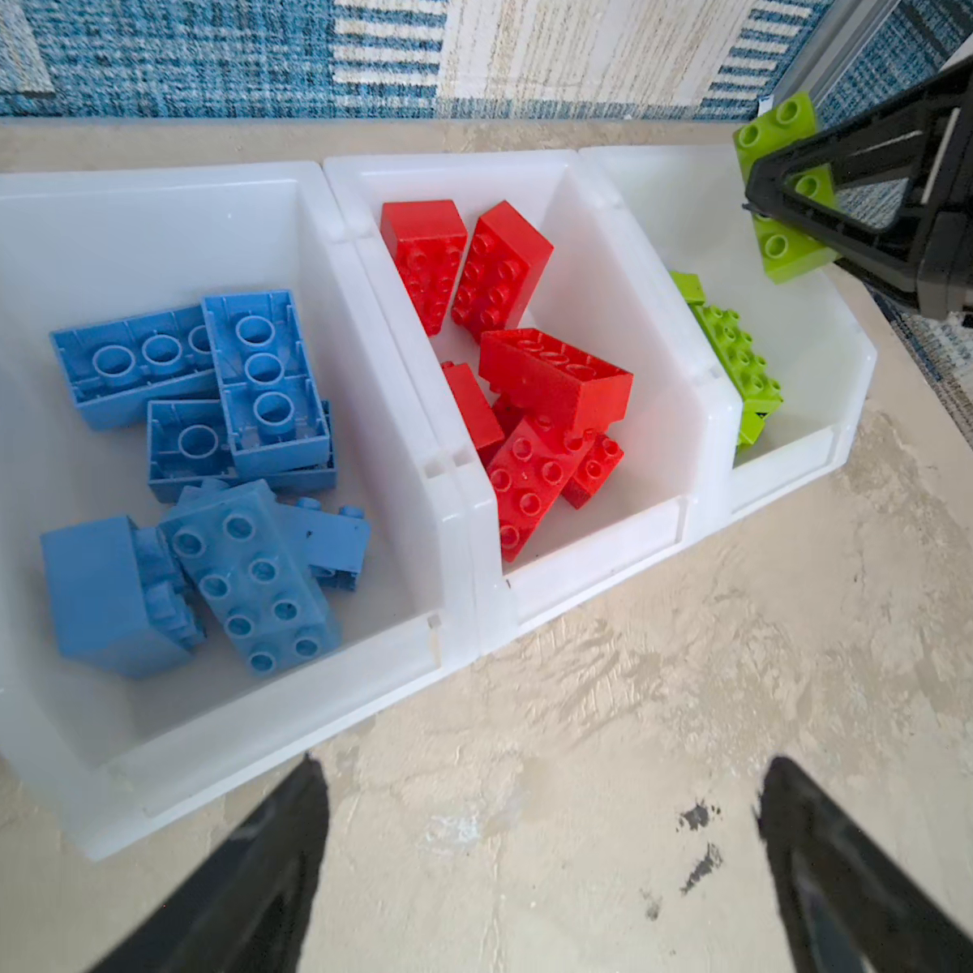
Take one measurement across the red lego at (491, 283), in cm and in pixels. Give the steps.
Physical span ≈ 6.2 cm
Opposite edges: (469, 332), (523, 218)
Apparent span = sqrt((523 - 469)^2 + (332 - 218)^2) = 126 px
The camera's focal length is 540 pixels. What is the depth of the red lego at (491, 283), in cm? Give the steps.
Distance = focal length * physical span / apparent span = 540 * 6.2 / 126 = 26.6 cm
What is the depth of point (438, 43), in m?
0.35
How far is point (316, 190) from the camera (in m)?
0.20
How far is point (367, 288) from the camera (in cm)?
19.1
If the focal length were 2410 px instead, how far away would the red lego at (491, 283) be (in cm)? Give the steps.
Distance = focal length * physical span / apparent span = 2410 * 6.2 / 126 = 118.6 cm
